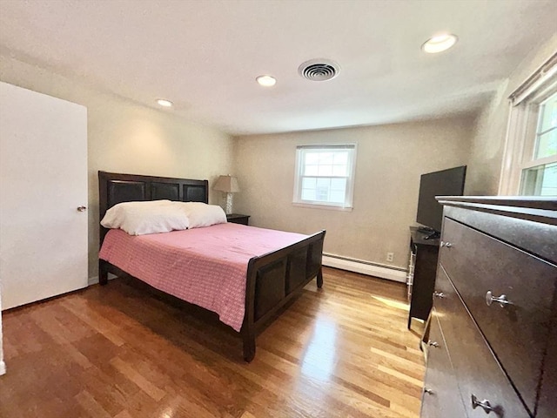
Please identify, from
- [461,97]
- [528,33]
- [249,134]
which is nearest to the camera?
[528,33]

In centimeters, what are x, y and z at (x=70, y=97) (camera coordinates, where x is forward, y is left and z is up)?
(247, 219, 117)

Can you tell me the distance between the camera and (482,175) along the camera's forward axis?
2.33m

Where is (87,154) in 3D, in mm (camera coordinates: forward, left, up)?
(2586, 2105, 599)

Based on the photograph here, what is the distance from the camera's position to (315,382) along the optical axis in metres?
1.52

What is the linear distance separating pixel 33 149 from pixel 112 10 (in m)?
1.60

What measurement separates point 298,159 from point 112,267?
302 centimetres

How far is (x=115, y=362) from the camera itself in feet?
5.28

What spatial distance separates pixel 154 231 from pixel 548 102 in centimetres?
346

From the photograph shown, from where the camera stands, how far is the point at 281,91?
239 centimetres

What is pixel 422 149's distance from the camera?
3143 millimetres

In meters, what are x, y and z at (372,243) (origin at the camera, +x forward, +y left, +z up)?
(3.52, -1.42, -0.52)

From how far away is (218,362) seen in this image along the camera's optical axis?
166 cm

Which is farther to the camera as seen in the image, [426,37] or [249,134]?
[249,134]

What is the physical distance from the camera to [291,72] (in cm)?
200

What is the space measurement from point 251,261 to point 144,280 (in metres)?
1.21

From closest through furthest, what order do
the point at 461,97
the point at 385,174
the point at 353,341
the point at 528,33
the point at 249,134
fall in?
the point at 528,33, the point at 353,341, the point at 461,97, the point at 385,174, the point at 249,134

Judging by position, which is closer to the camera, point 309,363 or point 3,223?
point 309,363

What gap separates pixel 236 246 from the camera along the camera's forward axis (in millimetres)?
2254

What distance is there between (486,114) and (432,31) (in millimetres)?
1574

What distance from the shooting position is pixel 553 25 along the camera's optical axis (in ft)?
4.40

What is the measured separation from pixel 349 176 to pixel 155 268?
2891 millimetres
